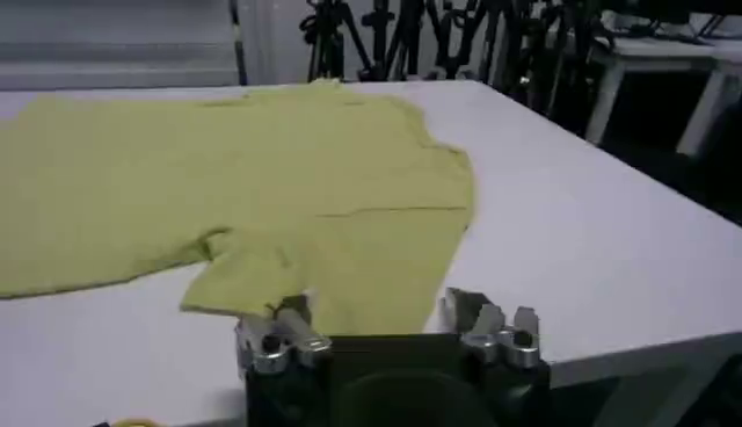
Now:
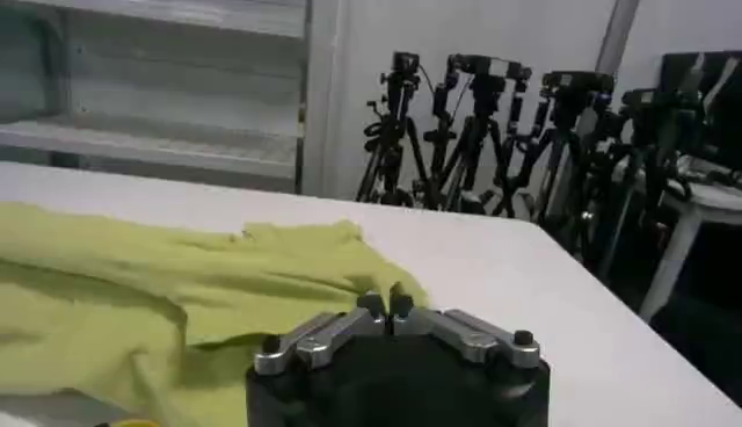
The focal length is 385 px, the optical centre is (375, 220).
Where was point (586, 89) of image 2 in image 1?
out of view
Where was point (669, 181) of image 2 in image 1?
[596, 36]
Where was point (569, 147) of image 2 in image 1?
[504, 16]
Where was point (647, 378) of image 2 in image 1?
[576, 167]
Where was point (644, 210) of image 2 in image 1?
[574, 70]
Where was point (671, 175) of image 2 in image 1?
[597, 29]
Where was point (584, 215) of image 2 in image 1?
[523, 80]
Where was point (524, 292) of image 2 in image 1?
[476, 129]
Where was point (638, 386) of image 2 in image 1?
[569, 172]
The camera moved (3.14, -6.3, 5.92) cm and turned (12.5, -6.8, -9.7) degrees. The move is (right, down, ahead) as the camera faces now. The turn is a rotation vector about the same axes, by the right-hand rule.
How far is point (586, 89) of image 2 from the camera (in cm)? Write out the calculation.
In image 1: out of view, so can't triangulate
Estimated depth ≈ 112.4 cm
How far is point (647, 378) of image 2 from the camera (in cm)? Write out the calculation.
In image 1: (576, 167)
Lens distortion: small
Corrected for the turn = (576, 167) rotated by (-12.5, 6.8, 9.7) degrees = (638, 292)
Parallax in y = 292 − 378 = -86 px
Pixels from centre = 292 − 220 = 72 px
Depth = (focal length × move down − pixels from centre × move ahead) / parallax = (385 × (-6.3) − 72 × 5.92) / (-86) = (-2425.5 − 426.24) / (-86) = -2851.74 / (-86) = 33.2 cm
